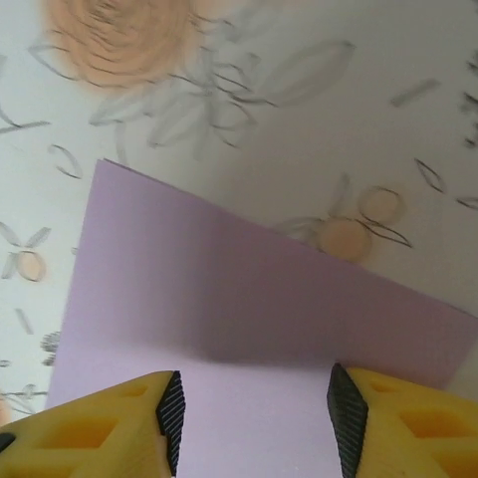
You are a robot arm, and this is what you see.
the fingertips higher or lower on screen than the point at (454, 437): higher
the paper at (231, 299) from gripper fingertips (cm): 2
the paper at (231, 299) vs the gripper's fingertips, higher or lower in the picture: higher
